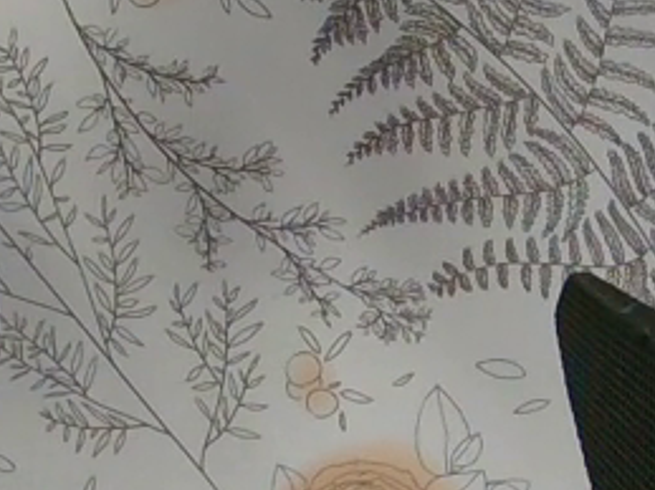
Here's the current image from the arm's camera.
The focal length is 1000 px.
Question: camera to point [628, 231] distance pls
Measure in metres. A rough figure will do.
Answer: Point [628, 231] sits about 0.24 metres away.

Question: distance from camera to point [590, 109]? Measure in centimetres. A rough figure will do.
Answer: Its depth is about 23 centimetres.

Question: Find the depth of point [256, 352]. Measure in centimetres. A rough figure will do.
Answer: Estimated at 25 centimetres.

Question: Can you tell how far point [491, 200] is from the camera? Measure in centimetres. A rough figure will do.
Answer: It's roughly 24 centimetres from the lens.

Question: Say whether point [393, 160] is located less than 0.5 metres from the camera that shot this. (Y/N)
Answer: Y

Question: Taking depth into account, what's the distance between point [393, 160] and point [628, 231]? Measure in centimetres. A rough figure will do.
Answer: Approximately 6 centimetres.

